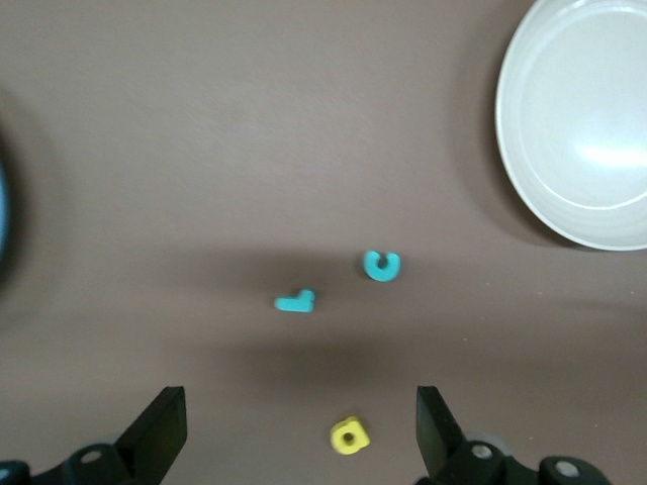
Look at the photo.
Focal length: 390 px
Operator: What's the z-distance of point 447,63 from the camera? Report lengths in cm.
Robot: The camera is 27.8cm from point 447,63.
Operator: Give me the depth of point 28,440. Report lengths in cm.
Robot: Looks like 28.8cm.
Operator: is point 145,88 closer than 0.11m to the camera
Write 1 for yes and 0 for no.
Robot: 0
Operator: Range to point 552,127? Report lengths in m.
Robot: About 0.287m.
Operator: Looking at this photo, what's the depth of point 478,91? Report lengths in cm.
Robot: Somewhere near 28.3cm.
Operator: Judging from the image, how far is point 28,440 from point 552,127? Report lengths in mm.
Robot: My estimate is 451mm.
